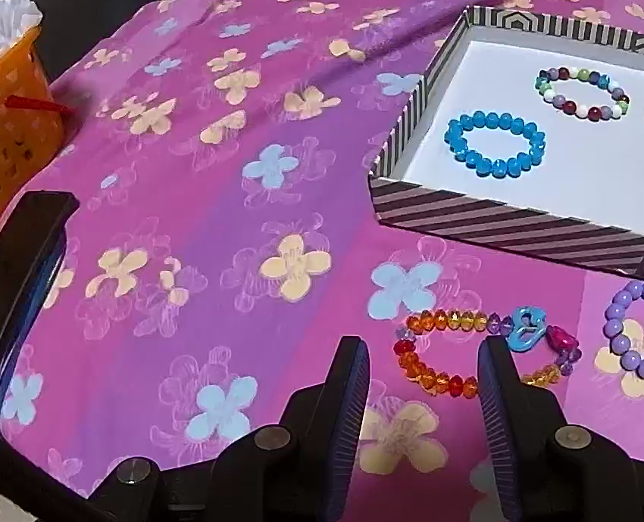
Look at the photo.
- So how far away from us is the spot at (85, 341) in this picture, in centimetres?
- 26.4 centimetres.
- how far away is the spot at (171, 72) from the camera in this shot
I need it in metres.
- 0.448 metres.
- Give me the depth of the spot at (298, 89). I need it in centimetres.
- 35.3 centimetres.
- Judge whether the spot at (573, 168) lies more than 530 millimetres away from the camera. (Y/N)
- N.
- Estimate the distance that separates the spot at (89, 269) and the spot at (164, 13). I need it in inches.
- 17.6 inches.
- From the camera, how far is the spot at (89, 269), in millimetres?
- 299 millimetres.
